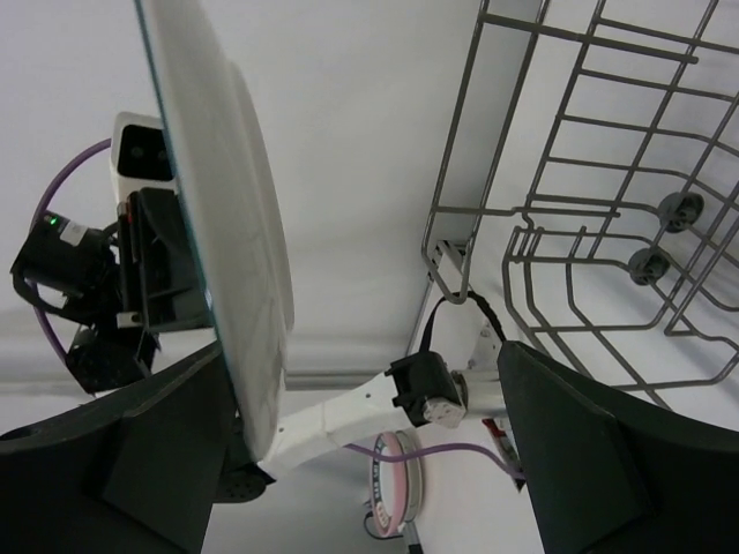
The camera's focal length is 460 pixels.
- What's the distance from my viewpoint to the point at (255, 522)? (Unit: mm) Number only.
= 1337
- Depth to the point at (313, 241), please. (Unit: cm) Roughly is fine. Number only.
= 84
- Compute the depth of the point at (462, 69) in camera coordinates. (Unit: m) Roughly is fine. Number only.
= 0.70
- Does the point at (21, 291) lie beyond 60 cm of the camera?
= No.
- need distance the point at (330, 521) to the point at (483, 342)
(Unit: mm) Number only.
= 1028
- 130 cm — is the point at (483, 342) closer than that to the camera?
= Yes.
